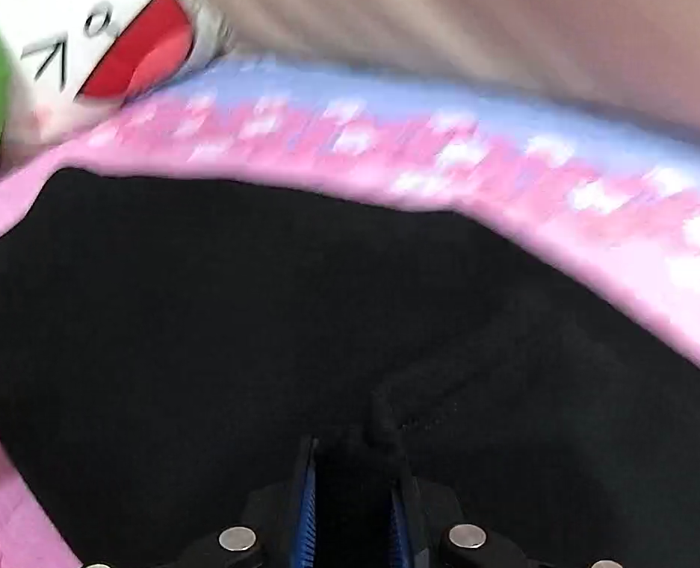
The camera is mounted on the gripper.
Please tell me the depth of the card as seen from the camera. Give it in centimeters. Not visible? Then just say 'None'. None
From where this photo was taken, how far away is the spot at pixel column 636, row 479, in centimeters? Depth: 12 cm.
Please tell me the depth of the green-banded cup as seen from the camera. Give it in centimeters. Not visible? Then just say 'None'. None
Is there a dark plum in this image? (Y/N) N
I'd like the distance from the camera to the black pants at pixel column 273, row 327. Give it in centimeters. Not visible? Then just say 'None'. 19 cm, roughly.
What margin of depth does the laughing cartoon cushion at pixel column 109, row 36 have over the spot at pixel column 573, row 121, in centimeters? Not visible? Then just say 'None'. Looks like 9 cm.
